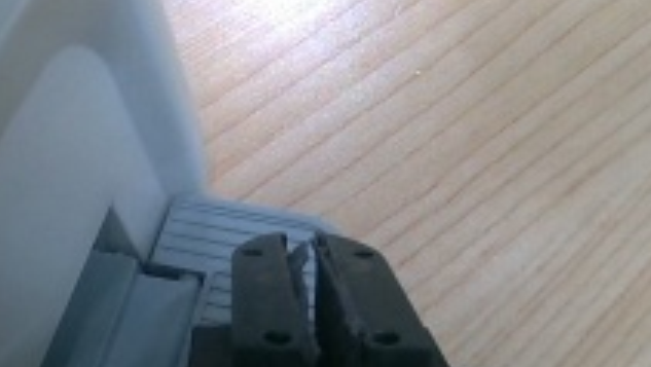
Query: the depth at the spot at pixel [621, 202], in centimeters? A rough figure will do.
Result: 14 cm.
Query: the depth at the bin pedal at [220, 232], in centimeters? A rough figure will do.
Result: 12 cm.
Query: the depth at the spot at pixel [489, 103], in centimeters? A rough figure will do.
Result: 16 cm.
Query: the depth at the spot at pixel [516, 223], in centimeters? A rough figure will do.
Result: 14 cm.
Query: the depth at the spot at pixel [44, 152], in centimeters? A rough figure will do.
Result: 9 cm.
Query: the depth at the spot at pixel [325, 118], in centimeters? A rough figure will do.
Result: 16 cm.
